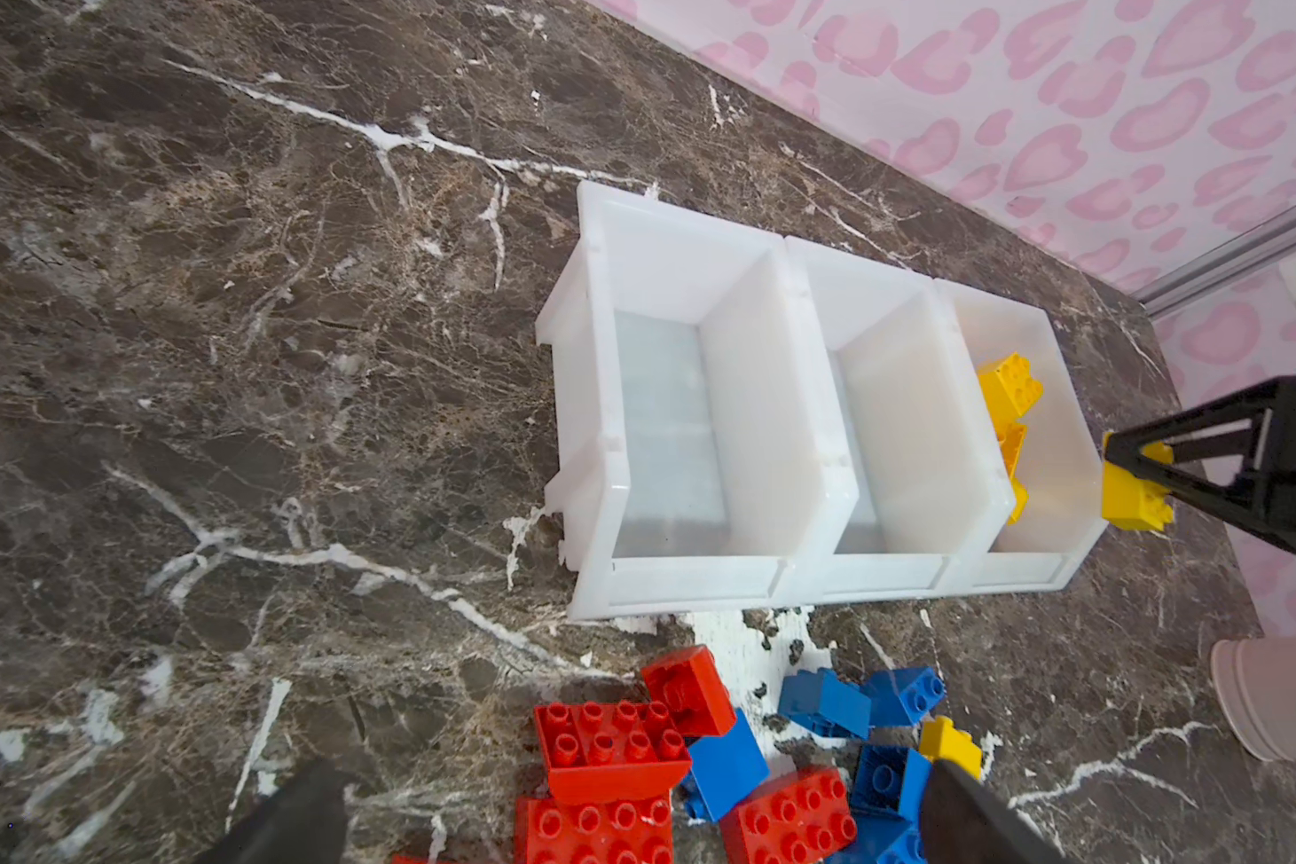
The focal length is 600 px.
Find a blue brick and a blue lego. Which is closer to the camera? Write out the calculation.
Blue brick: pixel (905, 691), depth ≈ 31.2 cm
Blue lego: pixel (727, 765), depth ≈ 27.7 cm
Depths: 27.7 < 31.2
Closer to the camera: blue lego
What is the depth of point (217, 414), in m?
0.25
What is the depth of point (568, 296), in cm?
28.6
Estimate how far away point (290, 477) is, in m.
0.25
